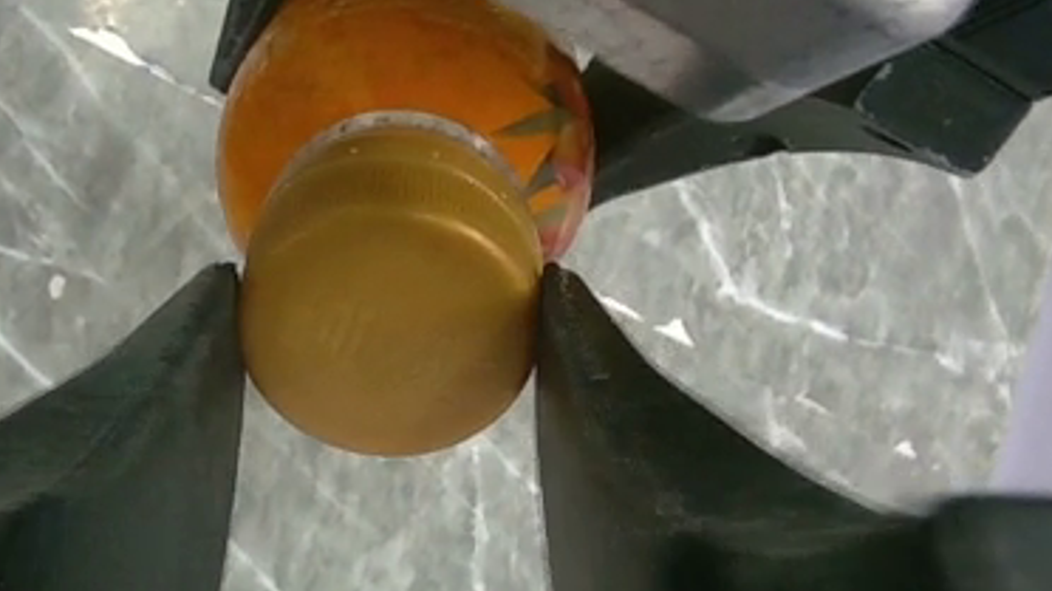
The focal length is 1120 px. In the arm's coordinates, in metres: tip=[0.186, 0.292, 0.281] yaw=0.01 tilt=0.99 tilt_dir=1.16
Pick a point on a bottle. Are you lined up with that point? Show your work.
Bottle: pixel (402, 134)
Where the gripper would land if it went straight down: (388, 295)
Offset right in the image: about 0.001 m
Offset up in the image: about 0.022 m
Image right, in the arm's axes = (cos(yaw), sin(yaw)) = (cos(0.01), sin(0.01)) = (1.000, 0.010)
Image up, in the arm's axes = (-sin(yaw), cos(yaw)) = (-0.010, 1.000)
Move = offset right * image right + offset up * image up = 0.001 * (1.000, 0.010) + 0.022 * (-0.010, 1.000) = (0.001, 0.022) m
Target = tip + move = (0.186, 0.292) + (0.001, 0.022) = (0.187, 0.314) m
Distance to move = sqrt(0.001^2 + 0.022^2) = 0.022 m
Lined up (within 0.02 m)? 0.022 >= 0.02, so no
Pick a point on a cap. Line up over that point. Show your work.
Cap: pixel (391, 261)
Where the gripper would land if it went straight down: (388, 295)
Offset right in the image: about -0.007 m
Offset up in the image: about 0.006 m
Image right, in the arm's axes = (cos(yaw), sin(yaw)) = (cos(0.01), sin(0.01)) = (1.000, 0.010)
Image up, in the arm's axes = (-sin(yaw), cos(yaw)) = (-0.010, 1.000)
Move = offset right * image right + offset up * image up = -0.007 * (1.000, 0.010) + 0.006 * (-0.010, 1.000) = (-0.007, 0.006) m
Target = tip + move = (0.186, 0.292) + (-0.007, 0.006) = (0.179, 0.298) m
Distance to move = sqrt((-0.007)^2 + 0.006^2) = 0.009 m
Already lined up (within 0.02 m)? 0.009 < 0.02, so yes
